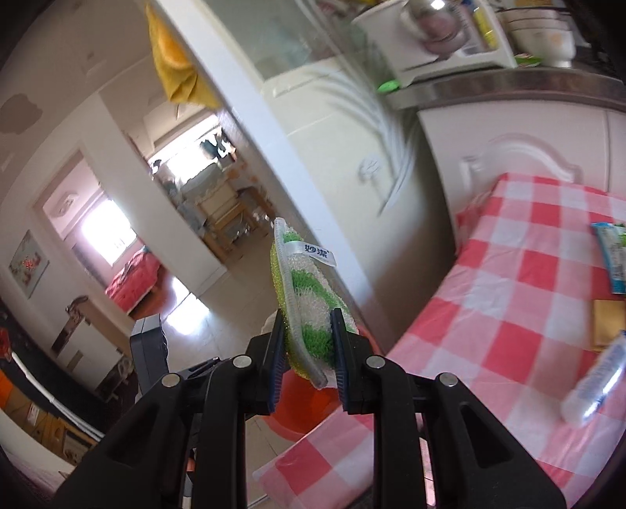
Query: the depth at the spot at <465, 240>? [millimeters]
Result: Approximately 470 millimeters
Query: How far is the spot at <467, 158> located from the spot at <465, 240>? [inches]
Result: Approximately 7.5 inches
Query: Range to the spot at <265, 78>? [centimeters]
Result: Approximately 32.3 centimeters
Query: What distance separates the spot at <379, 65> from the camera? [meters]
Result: Approximately 0.411 meters
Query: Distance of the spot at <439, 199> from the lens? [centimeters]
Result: Approximately 64.2 centimeters
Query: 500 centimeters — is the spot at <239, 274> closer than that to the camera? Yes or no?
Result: Yes
